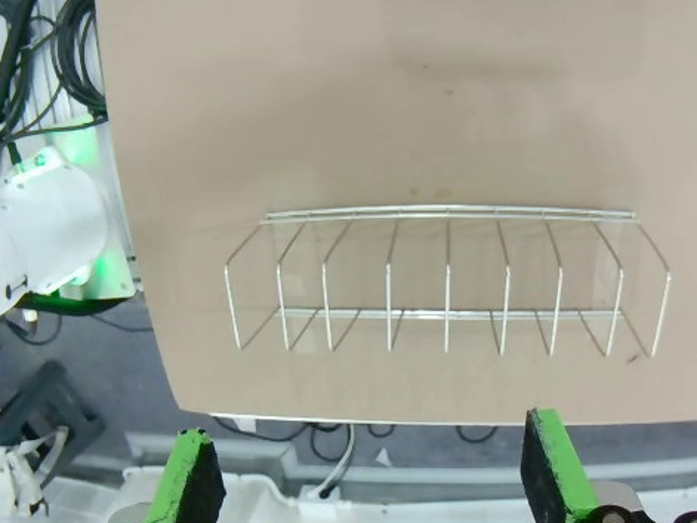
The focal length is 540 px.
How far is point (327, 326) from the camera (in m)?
0.47
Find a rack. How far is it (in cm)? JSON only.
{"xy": [526, 245], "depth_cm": 41.4}
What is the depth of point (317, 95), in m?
0.39
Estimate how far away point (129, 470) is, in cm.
193.5
